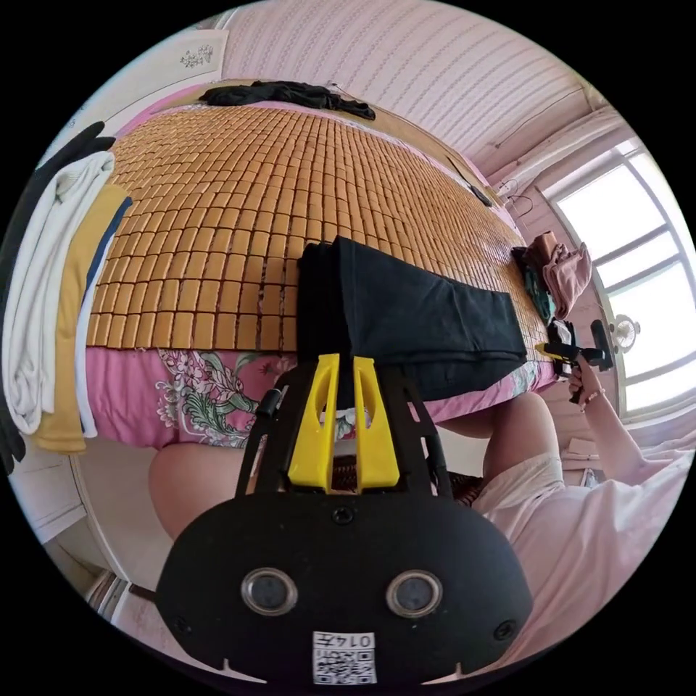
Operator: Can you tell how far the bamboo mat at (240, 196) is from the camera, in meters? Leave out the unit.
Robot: 0.236
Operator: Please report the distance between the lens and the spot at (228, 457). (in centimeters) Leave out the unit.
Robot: 19.6
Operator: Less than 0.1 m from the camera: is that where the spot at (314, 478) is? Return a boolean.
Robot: true
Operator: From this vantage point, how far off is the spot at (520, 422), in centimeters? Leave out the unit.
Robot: 41.4
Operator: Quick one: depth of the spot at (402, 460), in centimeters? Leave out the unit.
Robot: 6.6
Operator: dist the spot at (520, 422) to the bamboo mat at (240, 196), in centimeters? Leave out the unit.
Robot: 78.6
